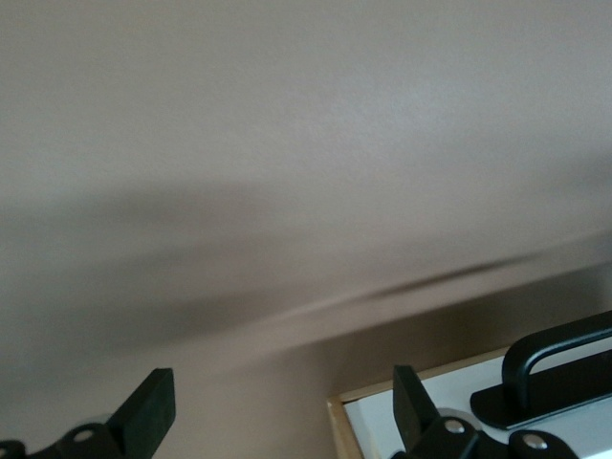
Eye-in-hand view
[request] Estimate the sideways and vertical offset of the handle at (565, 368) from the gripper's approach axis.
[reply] 17.0 cm right; 2.7 cm down.
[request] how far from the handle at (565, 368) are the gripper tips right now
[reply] ~18.3 cm.
